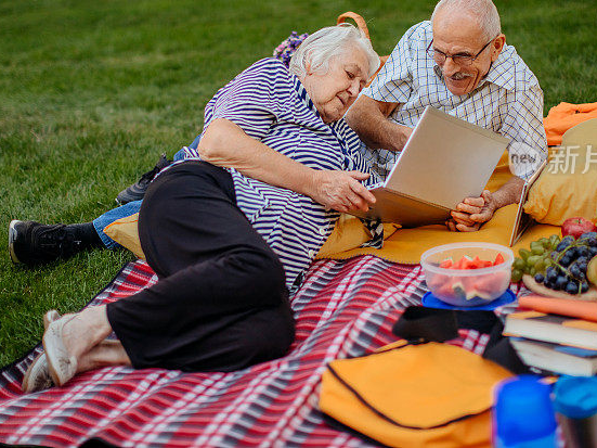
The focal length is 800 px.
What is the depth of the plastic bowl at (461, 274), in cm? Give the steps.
Edge pixels: (420, 264), (512, 264)
Real size ≈ 35.1 cm
Apparent size = 512 − 420 = 92 px
Distance from the camera = focal length × real size / apparent size = 800 × 35.1 / 92 = 305.2 cm
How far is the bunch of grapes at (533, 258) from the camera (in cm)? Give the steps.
Edge pixels: (512, 281), (560, 236)
Real size ≈ 26.3 cm
Apparent size = √((560 − 512)² + (281 − 236)²) = 66 px
Distance from the camera = focal length × real size / apparent size = 800 × 26.3 / 66 = 318.8 cm
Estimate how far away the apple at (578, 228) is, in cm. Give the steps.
Edge pixels: (561, 227), (595, 227)
Real size ≈ 14.9 cm
Apparent size = 595 − 561 = 34 px
Distance from the camera = focal length × real size / apparent size = 800 × 14.9 / 34 = 350.6 cm
